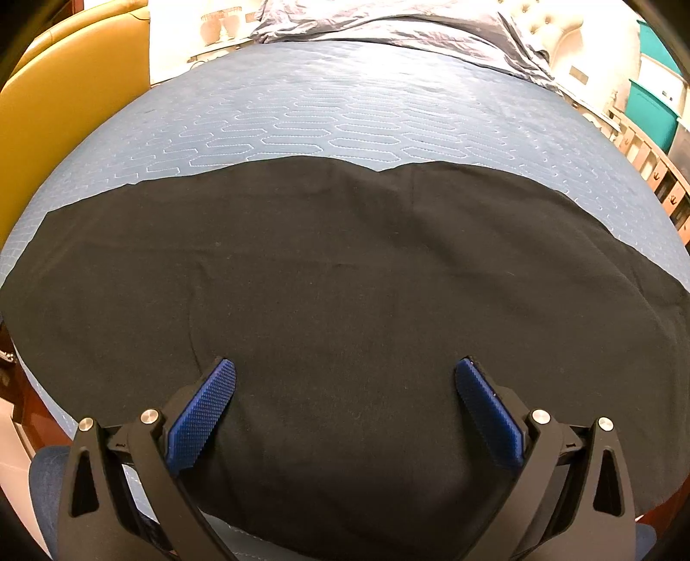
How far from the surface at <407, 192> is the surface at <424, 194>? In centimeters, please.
1.2cm
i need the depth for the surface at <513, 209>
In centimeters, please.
16.4cm
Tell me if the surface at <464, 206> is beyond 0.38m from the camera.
no
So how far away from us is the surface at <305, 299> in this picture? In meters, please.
0.126m
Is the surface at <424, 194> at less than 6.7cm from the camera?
no
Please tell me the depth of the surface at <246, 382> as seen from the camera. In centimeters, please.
10.4cm
